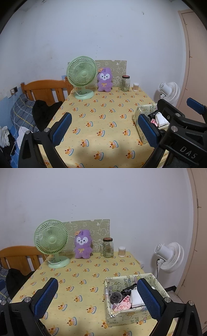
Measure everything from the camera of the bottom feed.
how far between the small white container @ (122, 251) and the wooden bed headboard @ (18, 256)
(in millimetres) About 1052 millimetres.
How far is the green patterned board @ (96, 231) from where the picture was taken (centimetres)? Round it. About 79 centimetres.
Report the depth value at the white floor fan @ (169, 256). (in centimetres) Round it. About 70 centimetres.
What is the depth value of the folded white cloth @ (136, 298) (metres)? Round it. About 0.28 metres.
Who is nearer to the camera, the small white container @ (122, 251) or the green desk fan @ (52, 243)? The green desk fan.
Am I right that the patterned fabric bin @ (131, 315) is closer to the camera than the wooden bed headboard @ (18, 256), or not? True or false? True.
